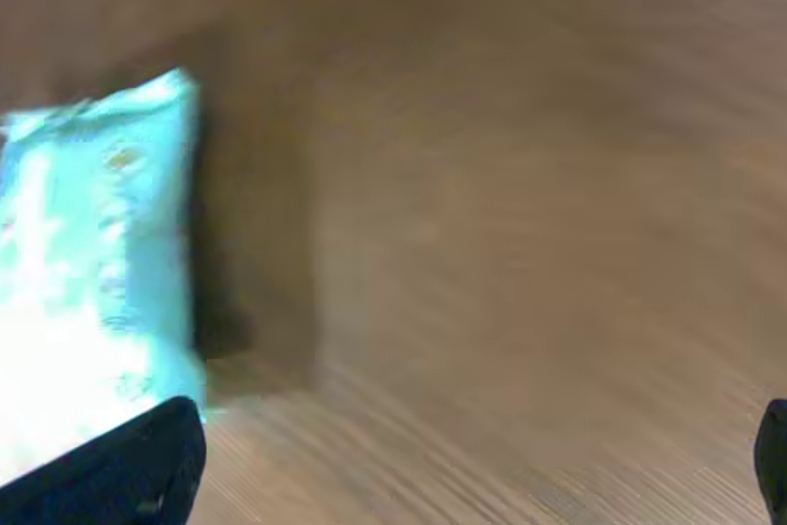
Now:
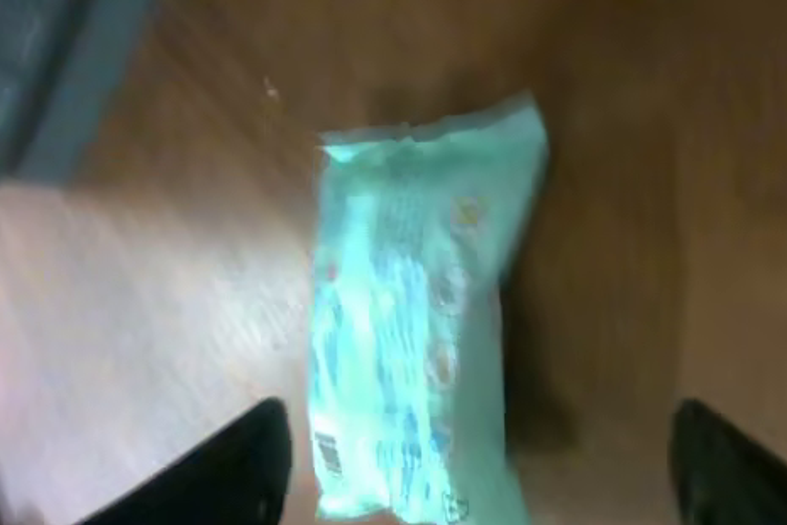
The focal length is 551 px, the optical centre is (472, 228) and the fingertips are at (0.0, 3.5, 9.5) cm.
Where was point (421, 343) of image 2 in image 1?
[88, 263]
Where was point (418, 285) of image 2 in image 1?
[86, 216]
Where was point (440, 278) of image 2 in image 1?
[105, 207]
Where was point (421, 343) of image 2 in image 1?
[88, 263]
